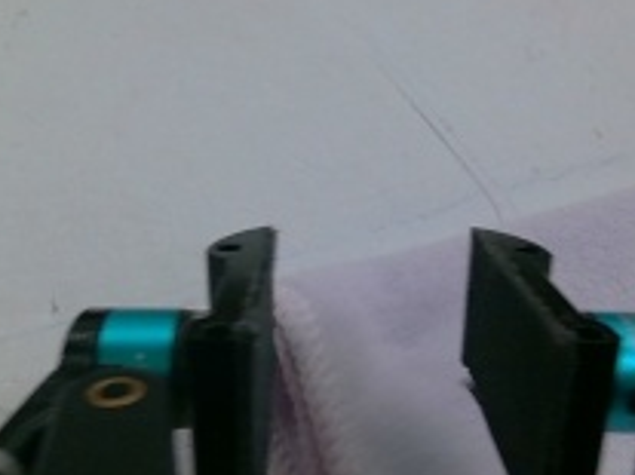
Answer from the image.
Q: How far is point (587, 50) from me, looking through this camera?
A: 26.6 centimeters.
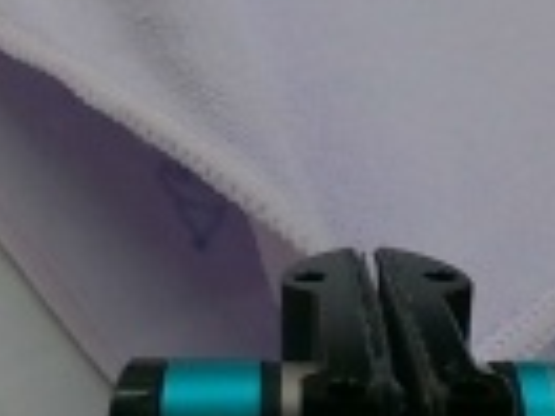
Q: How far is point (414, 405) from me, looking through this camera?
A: 8.1 centimeters.
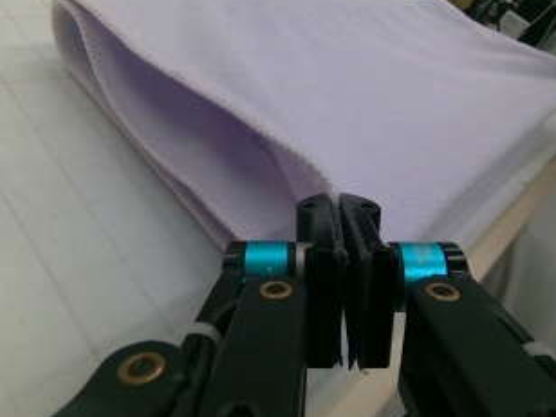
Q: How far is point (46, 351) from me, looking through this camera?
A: 10.8 centimeters.
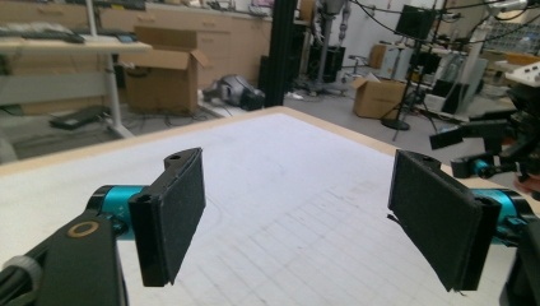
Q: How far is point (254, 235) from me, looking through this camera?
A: 28.3 centimeters.
